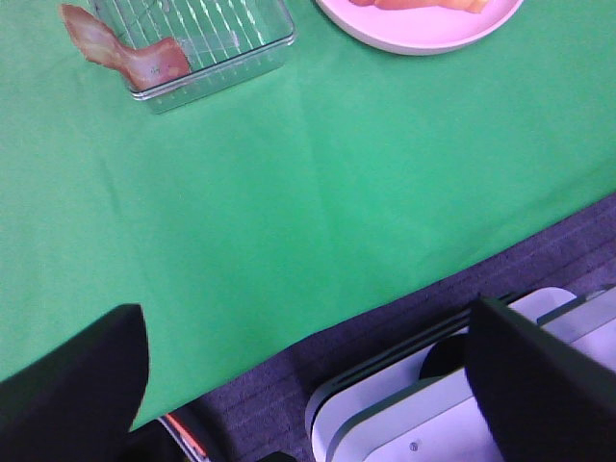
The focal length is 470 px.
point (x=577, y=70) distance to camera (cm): 43.1
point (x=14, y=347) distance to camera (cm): 34.5
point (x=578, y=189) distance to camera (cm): 41.7
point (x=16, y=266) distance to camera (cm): 35.6
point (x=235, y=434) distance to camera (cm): 101.6
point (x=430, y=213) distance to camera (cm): 39.3
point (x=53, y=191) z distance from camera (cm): 36.9
